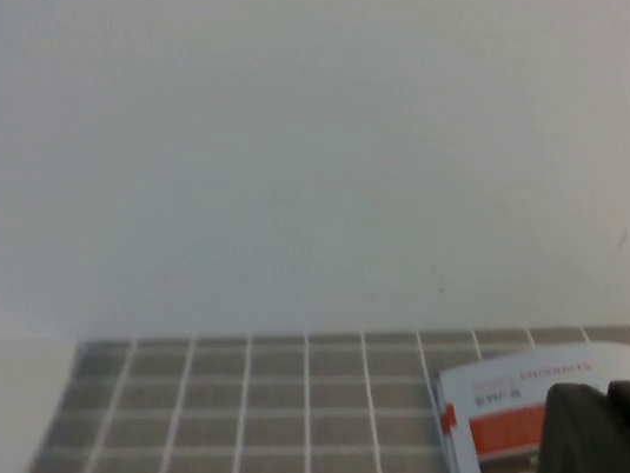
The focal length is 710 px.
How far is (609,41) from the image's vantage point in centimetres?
49.5

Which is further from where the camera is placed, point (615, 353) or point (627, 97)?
point (615, 353)

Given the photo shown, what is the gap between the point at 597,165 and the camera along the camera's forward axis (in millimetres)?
552

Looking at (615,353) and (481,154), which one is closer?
(481,154)

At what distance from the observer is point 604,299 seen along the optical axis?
630mm

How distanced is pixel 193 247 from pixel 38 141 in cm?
13.8

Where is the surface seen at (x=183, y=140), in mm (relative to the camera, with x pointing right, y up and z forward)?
(-95, 69, 514)

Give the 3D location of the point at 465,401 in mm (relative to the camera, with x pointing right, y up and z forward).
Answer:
(118, -130, 556)

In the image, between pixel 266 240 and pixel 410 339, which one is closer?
pixel 266 240

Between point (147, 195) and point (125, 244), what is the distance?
0.050 meters

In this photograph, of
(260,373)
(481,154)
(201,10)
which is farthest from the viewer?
(260,373)

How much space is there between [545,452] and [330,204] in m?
0.447

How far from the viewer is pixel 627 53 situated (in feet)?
1.652

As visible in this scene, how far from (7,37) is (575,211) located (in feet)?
1.424

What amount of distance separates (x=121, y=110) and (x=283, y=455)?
274 mm

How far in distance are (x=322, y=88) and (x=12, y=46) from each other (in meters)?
0.203

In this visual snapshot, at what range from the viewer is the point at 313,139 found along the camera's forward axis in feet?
1.711

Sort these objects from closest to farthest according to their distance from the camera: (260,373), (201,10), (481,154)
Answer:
(201,10) → (481,154) → (260,373)

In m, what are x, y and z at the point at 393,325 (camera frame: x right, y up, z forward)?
(0.070, -0.080, 0.631)

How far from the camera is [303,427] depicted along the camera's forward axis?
0.550 meters

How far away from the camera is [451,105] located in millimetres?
515

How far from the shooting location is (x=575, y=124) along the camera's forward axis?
53.0 cm

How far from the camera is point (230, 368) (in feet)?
2.024
